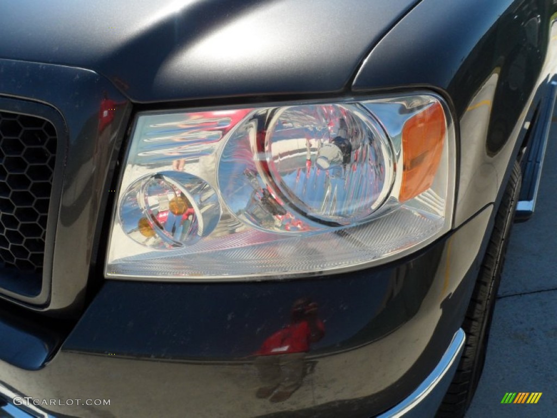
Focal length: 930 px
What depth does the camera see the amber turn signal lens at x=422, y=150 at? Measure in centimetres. 125.6 centimetres
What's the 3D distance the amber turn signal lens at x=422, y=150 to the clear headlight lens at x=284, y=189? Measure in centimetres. 19.5 centimetres
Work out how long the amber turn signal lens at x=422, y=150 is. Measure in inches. 5.2 inches
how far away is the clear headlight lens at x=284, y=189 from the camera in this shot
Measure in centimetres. 126.6 centimetres
